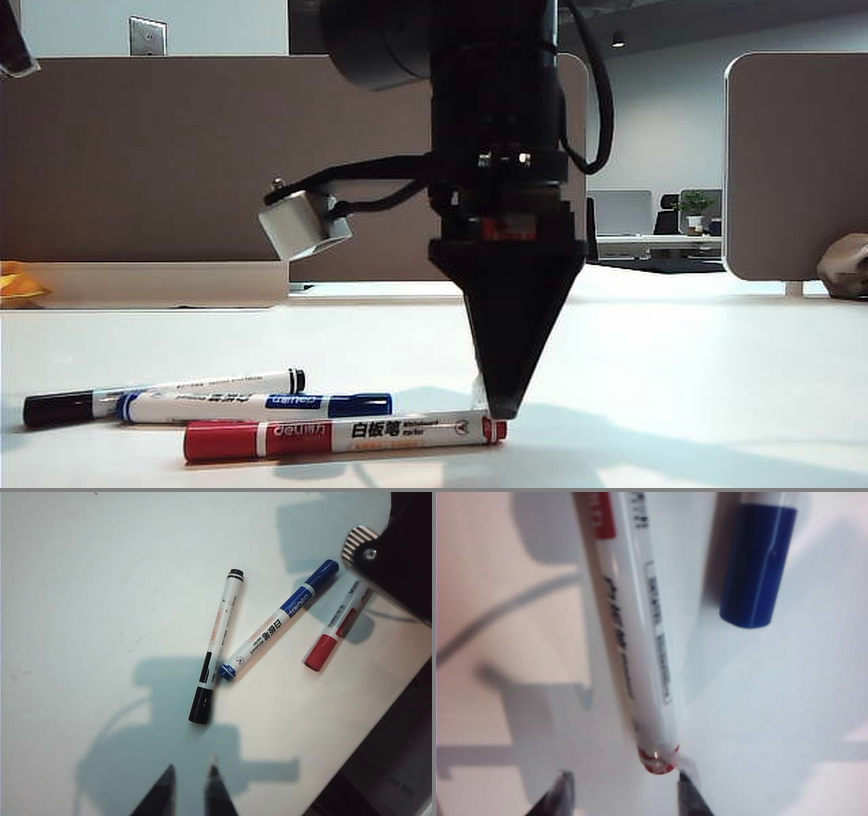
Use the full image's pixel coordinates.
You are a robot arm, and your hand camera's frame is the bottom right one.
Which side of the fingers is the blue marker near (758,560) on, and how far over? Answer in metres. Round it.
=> 0.04 m right
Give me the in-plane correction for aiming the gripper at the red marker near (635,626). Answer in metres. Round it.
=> 0.00 m right; 0.04 m up
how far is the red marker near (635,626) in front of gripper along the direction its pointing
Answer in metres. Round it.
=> 0.02 m
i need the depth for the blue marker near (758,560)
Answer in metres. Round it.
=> 0.08 m
